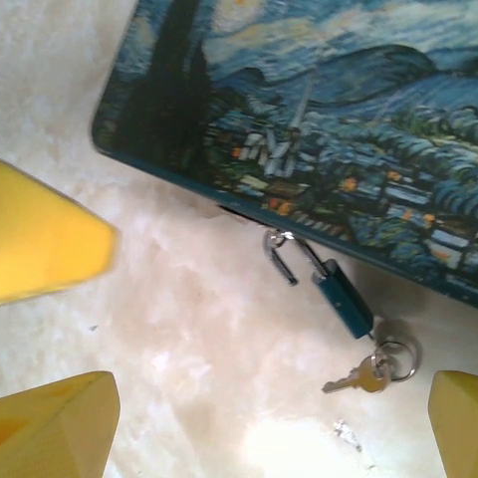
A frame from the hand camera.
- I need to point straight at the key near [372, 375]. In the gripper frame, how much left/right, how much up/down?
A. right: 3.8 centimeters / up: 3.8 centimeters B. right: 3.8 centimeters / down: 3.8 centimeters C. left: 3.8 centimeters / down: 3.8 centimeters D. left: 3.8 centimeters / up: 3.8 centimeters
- B.
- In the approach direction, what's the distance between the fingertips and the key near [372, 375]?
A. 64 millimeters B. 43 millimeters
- B.
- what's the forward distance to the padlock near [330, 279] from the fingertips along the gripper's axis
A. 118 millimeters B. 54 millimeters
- B.
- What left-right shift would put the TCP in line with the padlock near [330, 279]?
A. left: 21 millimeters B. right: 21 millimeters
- B.
